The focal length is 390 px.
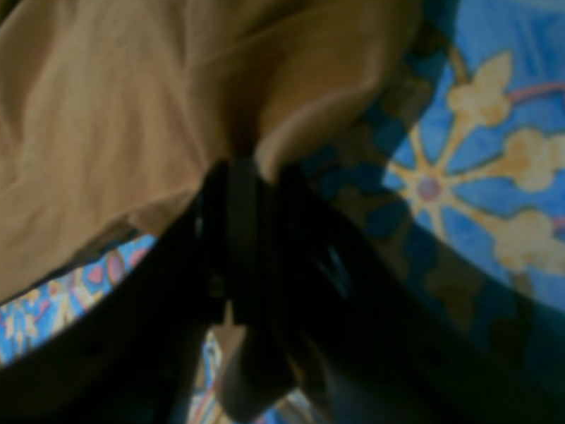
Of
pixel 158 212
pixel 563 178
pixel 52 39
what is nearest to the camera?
pixel 563 178

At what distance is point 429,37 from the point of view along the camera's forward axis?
99mm

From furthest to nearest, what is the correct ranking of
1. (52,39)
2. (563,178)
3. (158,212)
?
(52,39) → (158,212) → (563,178)

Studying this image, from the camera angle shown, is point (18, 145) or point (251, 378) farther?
point (18, 145)

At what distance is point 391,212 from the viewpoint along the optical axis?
0.362 feet

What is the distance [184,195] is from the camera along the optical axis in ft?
0.41

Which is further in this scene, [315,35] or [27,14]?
[27,14]

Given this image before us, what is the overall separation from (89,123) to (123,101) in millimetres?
23

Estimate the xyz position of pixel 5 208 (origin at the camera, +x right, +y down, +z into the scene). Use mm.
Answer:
(-142, -2, 190)

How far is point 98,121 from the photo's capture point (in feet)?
0.49

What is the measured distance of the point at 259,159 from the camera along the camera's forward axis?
0.327ft

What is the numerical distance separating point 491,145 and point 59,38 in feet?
0.60

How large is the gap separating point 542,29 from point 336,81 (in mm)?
46

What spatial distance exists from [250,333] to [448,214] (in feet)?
0.19

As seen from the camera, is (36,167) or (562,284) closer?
(562,284)

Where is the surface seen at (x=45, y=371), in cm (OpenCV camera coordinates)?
(-3.4, 2.3, 5.3)

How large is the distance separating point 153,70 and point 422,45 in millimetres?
86

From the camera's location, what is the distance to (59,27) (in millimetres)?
175

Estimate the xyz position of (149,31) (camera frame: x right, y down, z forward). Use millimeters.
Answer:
(-50, -67, 140)

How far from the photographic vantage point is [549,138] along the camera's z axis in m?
0.09

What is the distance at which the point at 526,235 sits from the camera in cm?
9.4

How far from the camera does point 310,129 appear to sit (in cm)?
9.5

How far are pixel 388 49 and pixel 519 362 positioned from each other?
8.1 centimetres
